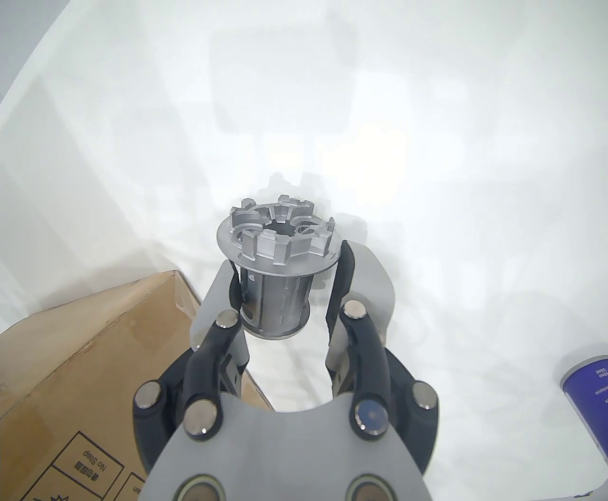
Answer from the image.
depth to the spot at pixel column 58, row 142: 0.14 m
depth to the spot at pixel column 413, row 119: 0.10 m
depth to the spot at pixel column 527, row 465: 0.20 m
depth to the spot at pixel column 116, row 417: 0.11 m
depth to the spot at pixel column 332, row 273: 0.15 m
